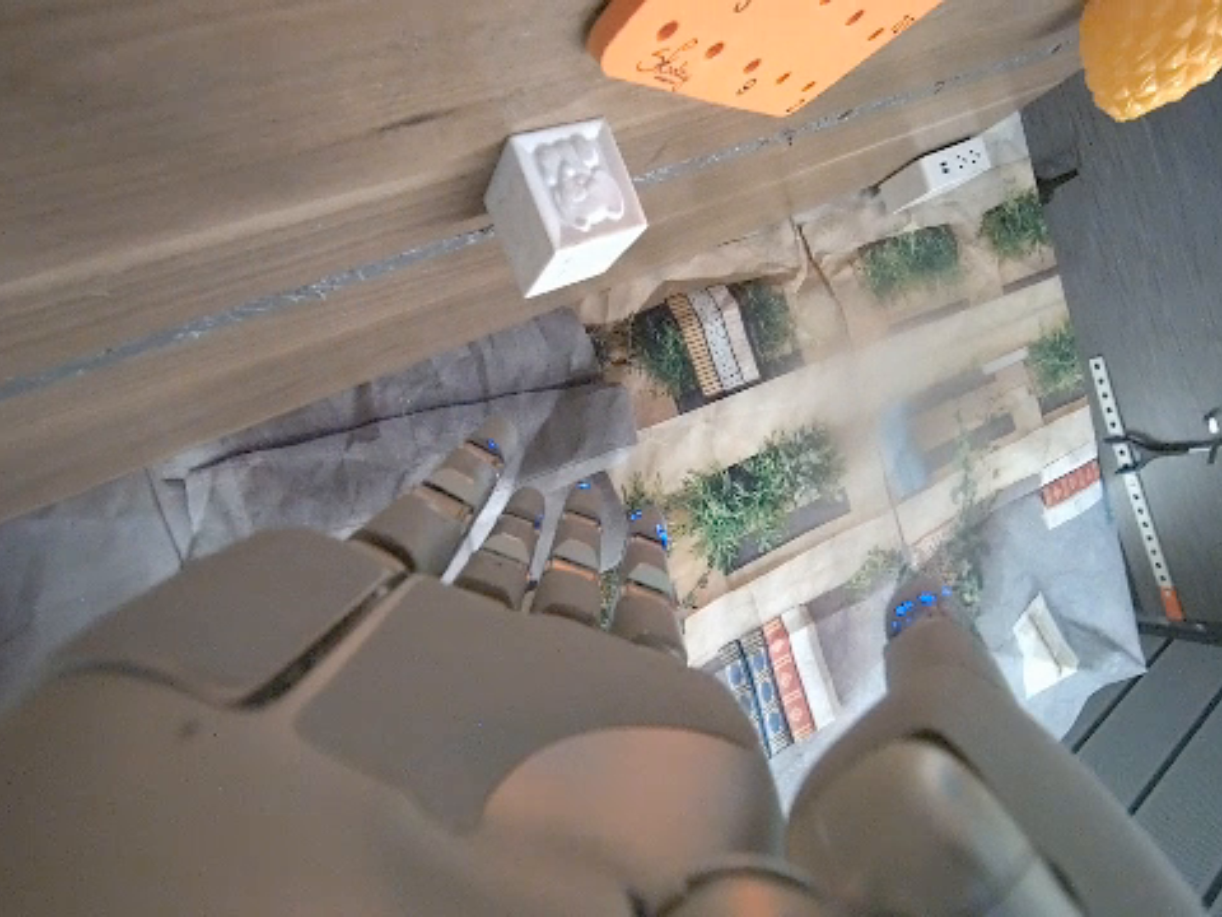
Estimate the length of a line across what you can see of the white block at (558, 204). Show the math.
True size ≈ 6.9 cm
Edge pixels: (496, 229), (628, 176)
Size in pixels = √((628 - 496)² + (229 - 176)²) = 142 px
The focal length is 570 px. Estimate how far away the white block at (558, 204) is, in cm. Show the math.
Distance from the camera = focal length × true size / size in pixels = 570 × 6.9 / 142 = 27.7 cm
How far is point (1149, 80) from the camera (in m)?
0.425
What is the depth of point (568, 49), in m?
0.211
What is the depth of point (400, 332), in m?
0.443
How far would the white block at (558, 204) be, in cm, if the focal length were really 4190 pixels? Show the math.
Distance from the camera = focal length × true size / size in pixels = 4190 × 6.9 / 142 = 203.6 cm
